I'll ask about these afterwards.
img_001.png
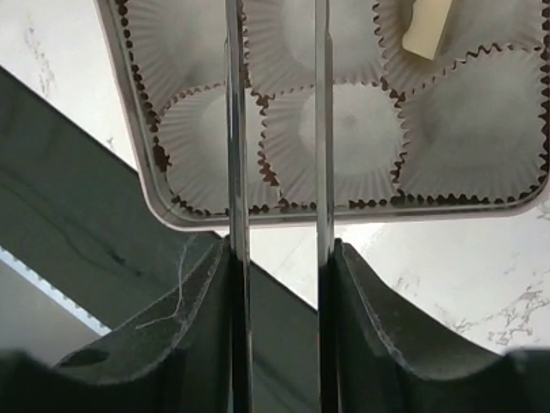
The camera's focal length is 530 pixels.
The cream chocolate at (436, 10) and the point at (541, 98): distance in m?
0.055 meters
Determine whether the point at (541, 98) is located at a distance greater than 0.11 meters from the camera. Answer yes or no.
yes
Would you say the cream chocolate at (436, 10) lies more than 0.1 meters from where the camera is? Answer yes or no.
yes
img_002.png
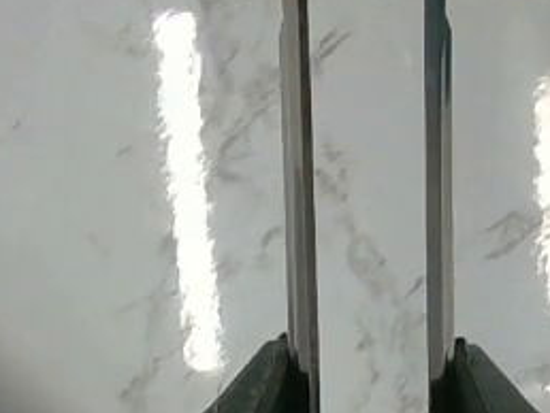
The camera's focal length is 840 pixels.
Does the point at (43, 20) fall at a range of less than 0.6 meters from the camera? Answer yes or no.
yes
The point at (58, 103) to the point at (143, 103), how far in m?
0.029 meters
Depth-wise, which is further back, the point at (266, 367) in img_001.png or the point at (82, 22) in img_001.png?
the point at (266, 367) in img_001.png
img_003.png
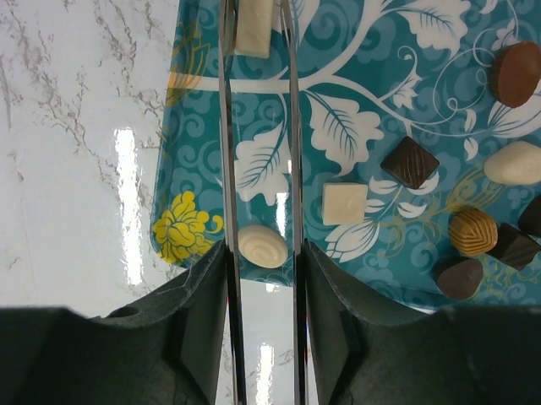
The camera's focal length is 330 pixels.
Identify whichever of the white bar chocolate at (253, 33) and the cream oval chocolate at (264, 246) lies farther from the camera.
the cream oval chocolate
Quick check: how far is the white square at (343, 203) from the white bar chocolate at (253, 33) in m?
0.115 meters
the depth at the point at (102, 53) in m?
0.195 meters
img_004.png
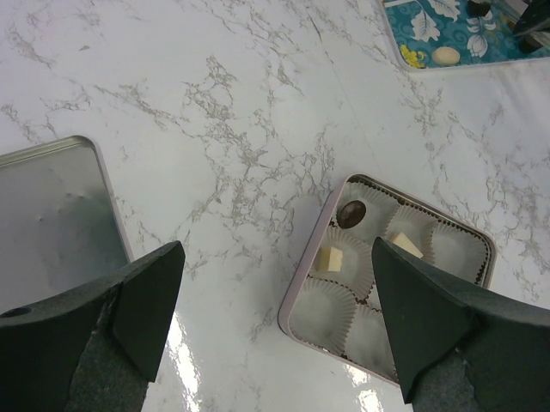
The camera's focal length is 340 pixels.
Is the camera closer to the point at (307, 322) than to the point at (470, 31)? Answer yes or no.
yes
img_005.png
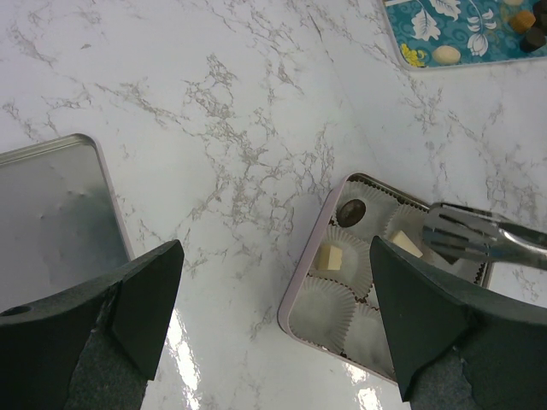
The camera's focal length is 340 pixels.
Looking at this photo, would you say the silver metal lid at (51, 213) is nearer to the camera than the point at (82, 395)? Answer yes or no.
no
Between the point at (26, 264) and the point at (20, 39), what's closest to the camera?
the point at (26, 264)
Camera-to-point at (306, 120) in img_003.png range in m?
0.210 meters
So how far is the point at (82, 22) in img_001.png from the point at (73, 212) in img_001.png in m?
0.119 meters
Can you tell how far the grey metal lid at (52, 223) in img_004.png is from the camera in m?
0.348 meters
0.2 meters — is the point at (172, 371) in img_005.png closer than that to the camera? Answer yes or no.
no
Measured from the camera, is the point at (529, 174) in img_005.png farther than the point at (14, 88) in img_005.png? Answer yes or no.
yes
